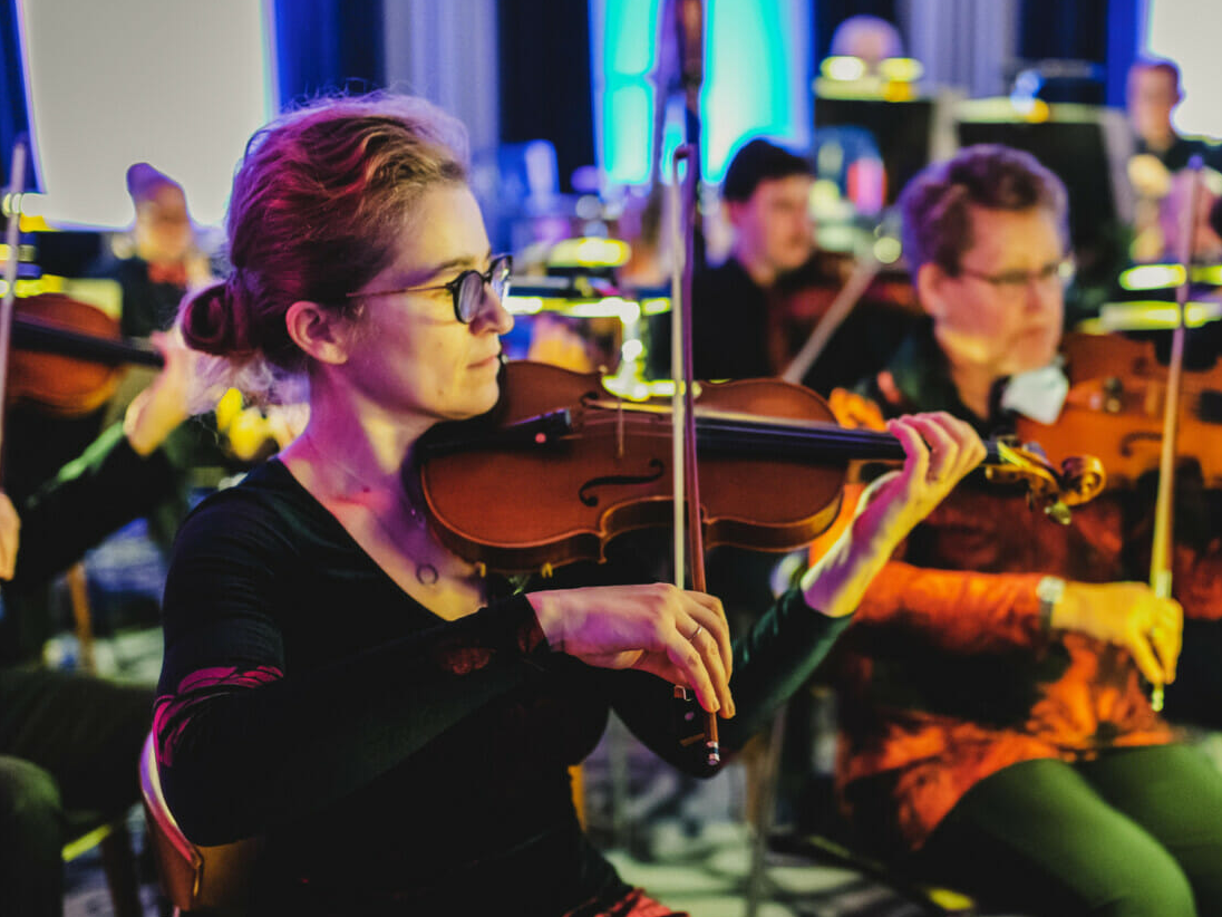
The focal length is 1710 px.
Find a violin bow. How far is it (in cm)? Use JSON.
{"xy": [1171, 413], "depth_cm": 184.7}
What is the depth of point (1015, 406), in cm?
185.7
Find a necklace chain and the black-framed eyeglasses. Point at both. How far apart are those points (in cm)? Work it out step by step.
Necklace chain: at (393, 537), depth ≈ 139.2 cm
Black-framed eyeglasses: at (462, 288), depth ≈ 137.5 cm
Difference across the image ≈ 20.9 cm
Depth difference = 139.2 − 137.5 = 1.7 cm
Straight-line distance = √(difference across the image² + depth difference²) = √(20.9² + 1.7²) = 21.0 cm
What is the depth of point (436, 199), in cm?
137.9
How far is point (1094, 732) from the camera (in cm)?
180.1
